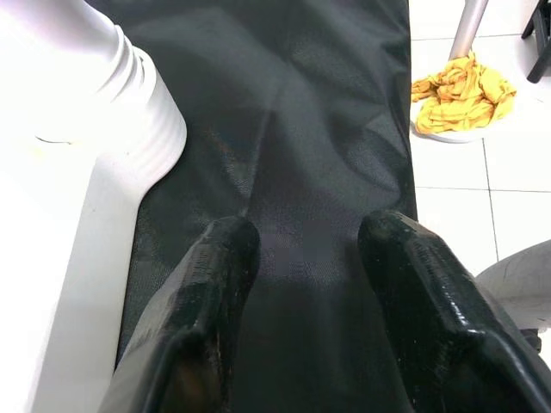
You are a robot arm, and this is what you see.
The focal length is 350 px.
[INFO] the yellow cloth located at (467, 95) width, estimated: 23.2 cm.
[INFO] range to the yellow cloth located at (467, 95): 89.7 cm.
